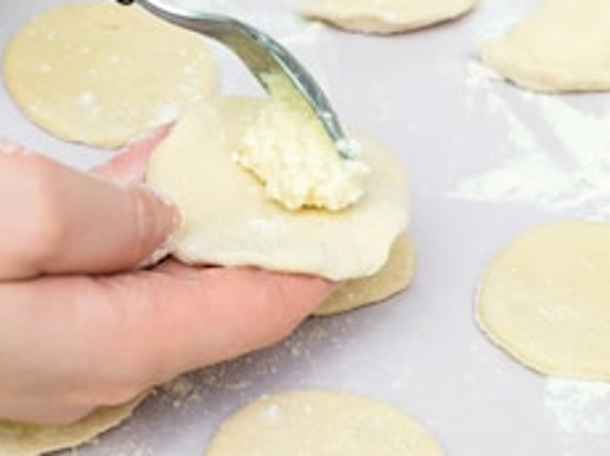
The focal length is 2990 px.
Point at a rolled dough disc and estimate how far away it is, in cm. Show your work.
Position in the image: (258, 218)
Edge pixels: (149, 163), (393, 242)
Span in pixels = sqrt((393 - 149)^2 + (242 - 163)^2) = 256 px
Real span ≈ 7.0 cm
Distance from the camera = focal length * real span / span in pixels = 2990 * 7.0 / 256 = 81.8 cm
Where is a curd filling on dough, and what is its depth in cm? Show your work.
Position in the image: (298, 160)
Edge pixels: (250, 123), (356, 200)
Span in pixels = sqrt((356 - 250)^2 + (200 - 123)^2) = 131 px
Real span ≈ 3.6 cm
Distance from the camera = focal length * real span / span in pixels = 2990 * 3.6 / 131 = 82.2 cm
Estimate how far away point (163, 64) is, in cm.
92.0
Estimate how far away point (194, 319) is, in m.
0.791
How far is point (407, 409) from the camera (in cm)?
82.9
